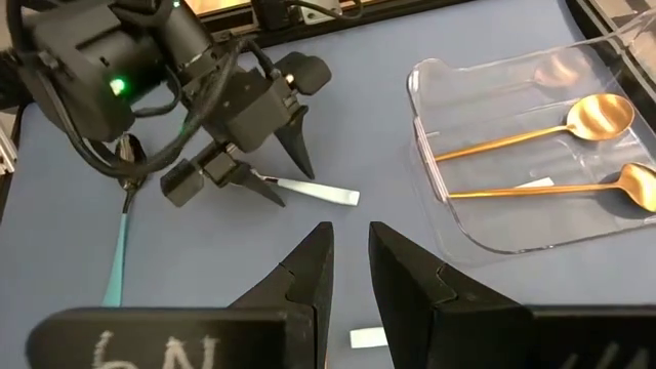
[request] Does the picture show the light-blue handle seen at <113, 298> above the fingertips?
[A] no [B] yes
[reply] A
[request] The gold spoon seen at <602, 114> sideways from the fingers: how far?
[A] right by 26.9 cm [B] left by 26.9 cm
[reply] A
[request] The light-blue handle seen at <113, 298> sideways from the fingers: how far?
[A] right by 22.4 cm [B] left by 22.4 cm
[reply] B
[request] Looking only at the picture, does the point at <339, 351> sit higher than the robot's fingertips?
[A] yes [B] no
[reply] B
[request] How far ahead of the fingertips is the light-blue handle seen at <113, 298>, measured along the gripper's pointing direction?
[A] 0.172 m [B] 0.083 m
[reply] A
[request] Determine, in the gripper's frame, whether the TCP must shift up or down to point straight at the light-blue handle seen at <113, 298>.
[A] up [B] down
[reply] B
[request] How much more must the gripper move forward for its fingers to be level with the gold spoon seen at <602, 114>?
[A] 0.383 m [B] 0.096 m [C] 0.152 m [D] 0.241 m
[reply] D
